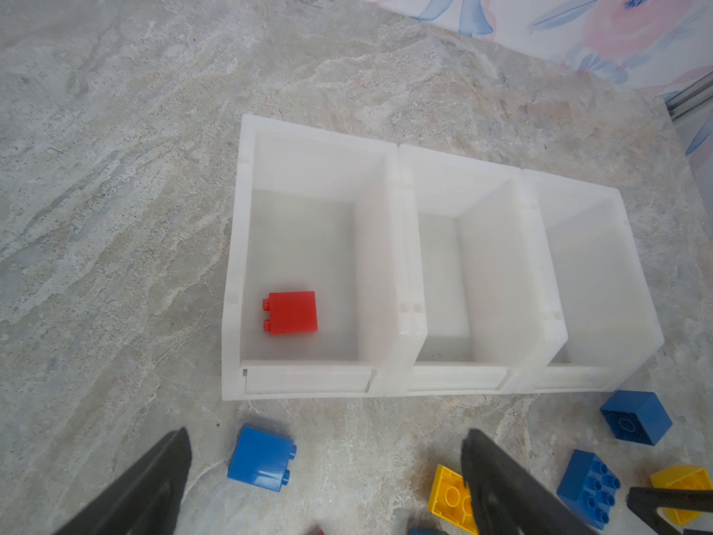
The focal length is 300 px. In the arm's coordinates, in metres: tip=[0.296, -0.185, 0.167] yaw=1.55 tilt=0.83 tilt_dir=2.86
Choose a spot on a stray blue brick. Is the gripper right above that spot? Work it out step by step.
Stray blue brick: pixel (588, 487)
Where the gripper would land: (275, 404)
Error right in the image: about 0.279 m
Error up in the image: about -0.070 m
Image right, in the arm's axes = (cos(yaw), sin(yaw)) = (cos(1.55), sin(1.55)) = (0.021, 1.000)
Image up, in the arm's axes = (-sin(yaw), cos(yaw)) = (-1.000, 0.021)
Move = error right * image right + error up * image up = 0.279 * (0.021, 1.000) + (-0.070) * (-1.000, 0.021) = (0.076, 0.278) m
Target = tip + move = (0.296, -0.185) + (0.076, 0.278) = (0.372, 0.093) m
Length of the move = sqrt(0.076^2 + 0.278^2) = 0.288 m
Lined up (within 0.02 m)? 0.288 >= 0.02, so no
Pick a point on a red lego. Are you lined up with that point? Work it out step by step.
Red lego: pixel (292, 307)
Where the gripper would land: (275, 404)
Error right in the image: about 0.008 m
Error up in the image: about 0.068 m
Image right, in the arm's axes = (cos(yaw), sin(yaw)) = (cos(1.55), sin(1.55)) = (0.021, 1.000)
Image up, in the arm's axes = (-sin(yaw), cos(yaw)) = (-1.000, 0.021)
Move = error right * image right + error up * image up = 0.008 * (0.021, 1.000) + 0.068 * (-1.000, 0.021) = (-0.068, 0.009) m
Target = tip + move = (0.296, -0.185) + (-0.068, 0.009) = (0.228, -0.176) m
Length of the move = sqrt((-0.068)^2 + 0.009^2) = 0.069 m
Lined up (within 0.02 m)? 0.069 >= 0.02, so no
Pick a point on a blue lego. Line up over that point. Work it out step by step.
Blue lego: pixel (633, 411)
Where the gripper would land: (275, 404)
Error right in the image: about 0.343 m
Error up in the image: about -0.013 m
Image right, in the arm's axes = (cos(yaw), sin(yaw)) = (cos(1.55), sin(1.55)) = (0.021, 1.000)
Image up, in the arm's axes = (-sin(yaw), cos(yaw)) = (-1.000, 0.021)
Move = error right * image right + error up * image up = 0.343 * (0.021, 1.000) + (-0.013) * (-1.000, 0.021) = (0.020, 0.343) m
Target = tip + move = (0.296, -0.185) + (0.020, 0.343) = (0.316, 0.158) m
Length of the move = sqrt(0.020^2 + 0.343^2) = 0.344 m
Lined up before the move (within 0.02 m)? 0.344 >= 0.02, so no
